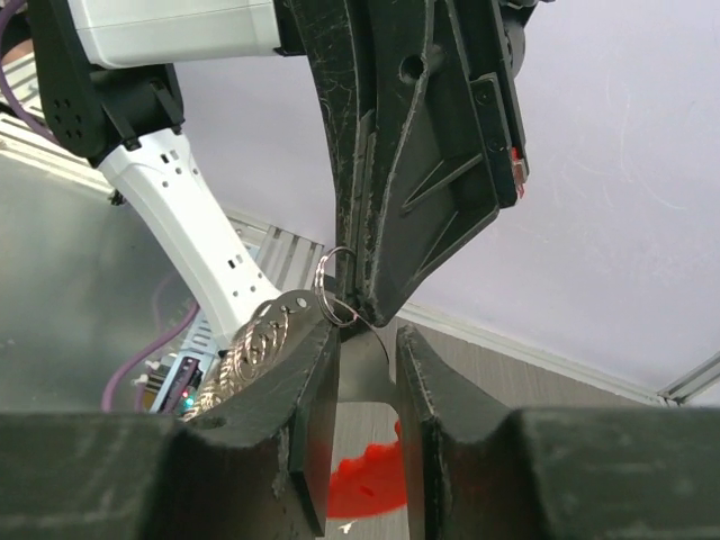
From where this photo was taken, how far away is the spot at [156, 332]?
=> 0.573 metres
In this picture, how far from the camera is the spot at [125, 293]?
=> 0.596 metres
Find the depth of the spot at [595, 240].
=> 0.713 metres
